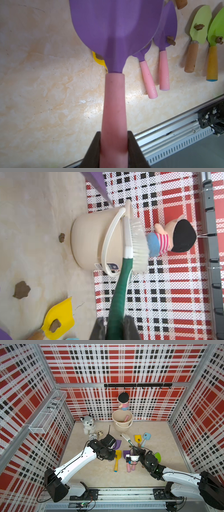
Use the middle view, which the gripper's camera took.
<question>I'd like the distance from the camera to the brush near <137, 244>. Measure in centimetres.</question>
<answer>15.9 centimetres.</answer>
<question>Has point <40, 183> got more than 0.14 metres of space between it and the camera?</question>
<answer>Yes.</answer>
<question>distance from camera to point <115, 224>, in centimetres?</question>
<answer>36.0 centimetres.</answer>
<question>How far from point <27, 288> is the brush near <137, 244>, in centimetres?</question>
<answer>21.0 centimetres.</answer>
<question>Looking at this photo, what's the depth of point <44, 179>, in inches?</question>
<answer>13.2 inches.</answer>
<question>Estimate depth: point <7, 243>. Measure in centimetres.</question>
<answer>24.0 centimetres.</answer>
